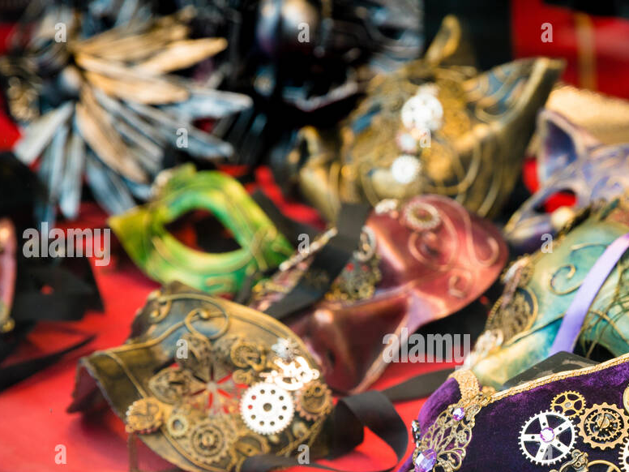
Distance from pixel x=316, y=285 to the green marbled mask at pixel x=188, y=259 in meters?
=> Roughly 0.143m.
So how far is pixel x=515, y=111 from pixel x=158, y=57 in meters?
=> Roughly 0.326m.
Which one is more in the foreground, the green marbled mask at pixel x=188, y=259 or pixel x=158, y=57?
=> The green marbled mask at pixel x=188, y=259.
